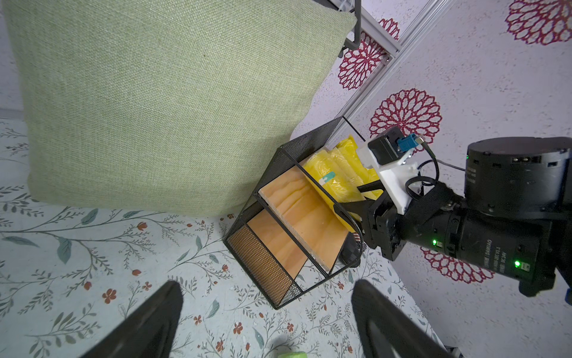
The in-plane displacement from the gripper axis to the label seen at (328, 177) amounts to 10 centimeters right and 7 centimeters down.
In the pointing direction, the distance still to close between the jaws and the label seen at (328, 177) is 25 centimeters.
